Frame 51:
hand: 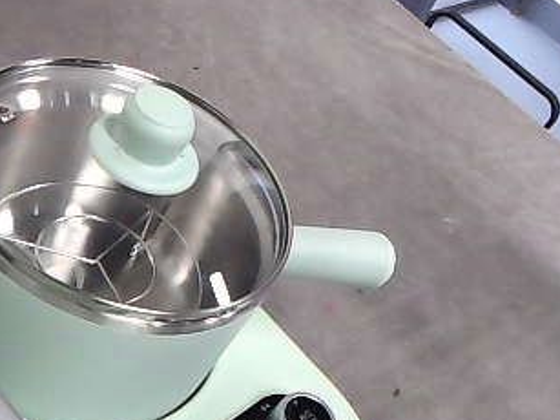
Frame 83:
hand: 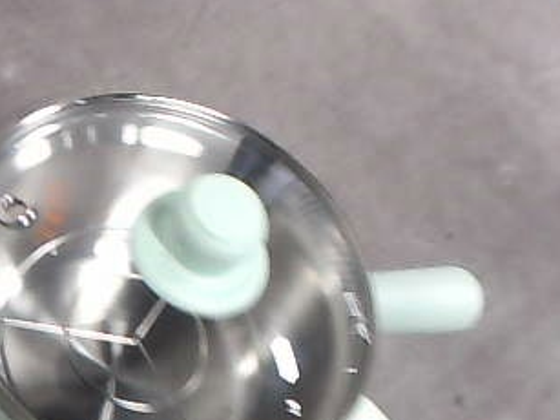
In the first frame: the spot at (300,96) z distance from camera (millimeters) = 769
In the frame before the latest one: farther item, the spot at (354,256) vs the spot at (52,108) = spot at (354,256)
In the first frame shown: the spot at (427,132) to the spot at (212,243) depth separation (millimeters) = 434
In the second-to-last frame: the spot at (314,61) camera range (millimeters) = 826
